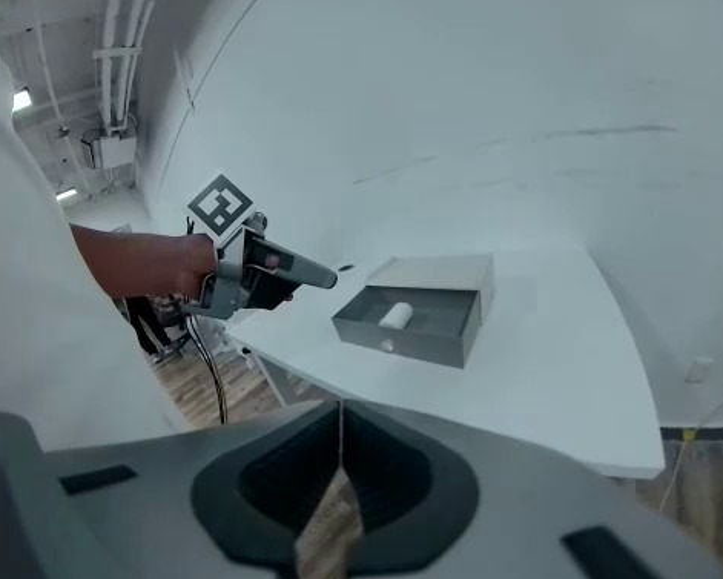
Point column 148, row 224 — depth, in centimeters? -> 313.7
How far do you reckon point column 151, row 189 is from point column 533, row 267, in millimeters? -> 4096
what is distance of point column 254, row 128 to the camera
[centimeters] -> 91.9
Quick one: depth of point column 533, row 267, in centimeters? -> 47.8
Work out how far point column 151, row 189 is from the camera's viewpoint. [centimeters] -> 238.8
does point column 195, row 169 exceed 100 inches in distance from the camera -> No.
